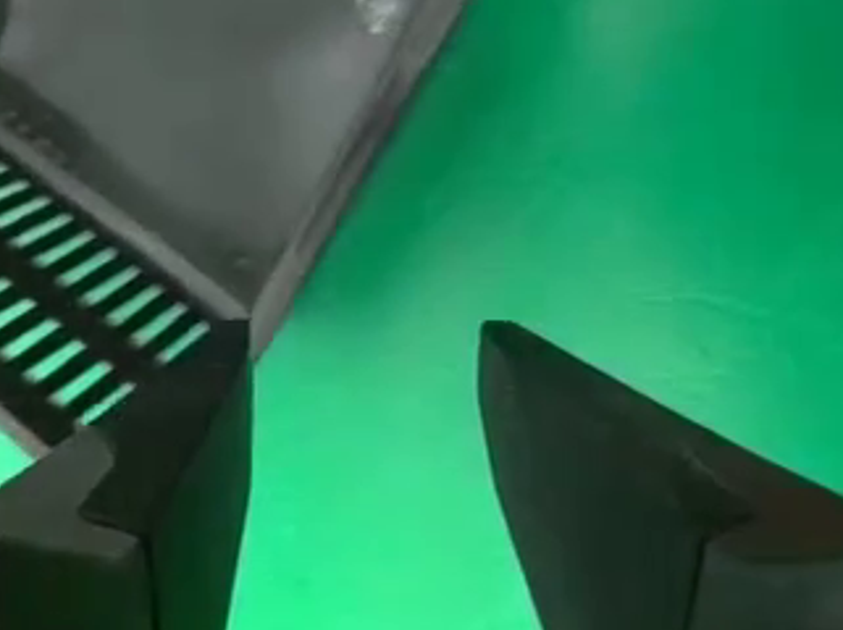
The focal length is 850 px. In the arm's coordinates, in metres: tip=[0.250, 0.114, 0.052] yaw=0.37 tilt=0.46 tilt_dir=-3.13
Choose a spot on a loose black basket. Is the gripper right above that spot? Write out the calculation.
Loose black basket: at (32, 74)
Spot straight below the gripper: (482, 264)
Error right in the picture ~ -0.104 m
Error up in the picture ~ 0.034 m
Picture right, in the arm's axes = (cos(yaw), sin(yaw)) = (cos(0.37), sin(0.37)) = (0.932, 0.362)
Picture up, in the arm's axes = (-sin(yaw), cos(yaw)) = (-0.362, 0.932)
Move = error right * picture right + error up * picture up = -0.104 * (0.932, 0.362) + 0.034 * (-0.362, 0.932) = (-0.109, -0.006) m
New position = tip + move = (0.250, 0.114) + (-0.109, -0.006) = (0.141, 0.108) m
Length of the move = sqrt((-0.109)**2 + (-0.006)**2) = 0.109 m
Lined up (within 0.02 m)? 0.109 >= 0.02, so no
